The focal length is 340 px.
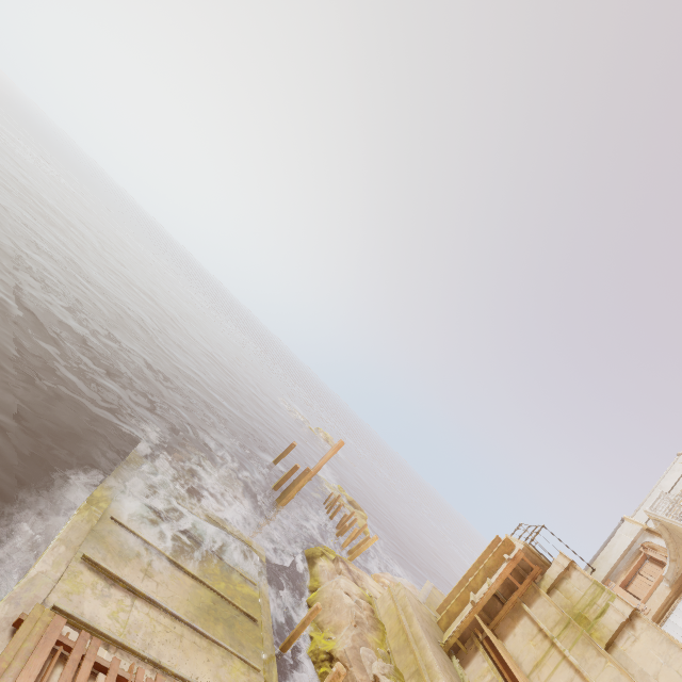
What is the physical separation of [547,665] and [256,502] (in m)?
14.9

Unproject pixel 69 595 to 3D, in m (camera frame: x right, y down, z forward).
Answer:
(-5.73, 5.37, 7.20)

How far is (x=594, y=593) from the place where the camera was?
1130 centimetres

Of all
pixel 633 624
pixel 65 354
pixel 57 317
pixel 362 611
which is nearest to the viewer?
pixel 633 624

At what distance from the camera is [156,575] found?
30.7 feet

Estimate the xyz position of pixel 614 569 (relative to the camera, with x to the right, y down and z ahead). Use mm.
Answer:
(12938, 10819, 16141)

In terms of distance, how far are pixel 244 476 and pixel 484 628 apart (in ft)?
49.1

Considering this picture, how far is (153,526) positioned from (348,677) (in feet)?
25.4

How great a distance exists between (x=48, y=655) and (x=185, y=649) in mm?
3192

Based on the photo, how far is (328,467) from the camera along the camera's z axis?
150 ft

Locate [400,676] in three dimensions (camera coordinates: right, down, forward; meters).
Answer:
(2.01, 11.36, 11.56)

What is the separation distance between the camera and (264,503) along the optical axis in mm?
21016

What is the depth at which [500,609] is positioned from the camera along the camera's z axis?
13039 mm

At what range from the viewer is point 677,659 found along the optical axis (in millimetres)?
8812

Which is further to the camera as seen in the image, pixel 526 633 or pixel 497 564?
pixel 497 564

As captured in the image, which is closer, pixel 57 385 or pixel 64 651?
pixel 64 651

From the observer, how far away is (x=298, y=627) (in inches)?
433

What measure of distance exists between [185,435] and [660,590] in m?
23.6

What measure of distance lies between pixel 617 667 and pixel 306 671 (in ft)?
30.3

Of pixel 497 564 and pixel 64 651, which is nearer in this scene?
pixel 64 651

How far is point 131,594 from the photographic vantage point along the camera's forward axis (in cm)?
832

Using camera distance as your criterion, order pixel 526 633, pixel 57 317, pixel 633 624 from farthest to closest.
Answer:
pixel 57 317, pixel 526 633, pixel 633 624

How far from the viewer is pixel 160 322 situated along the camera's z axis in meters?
37.7
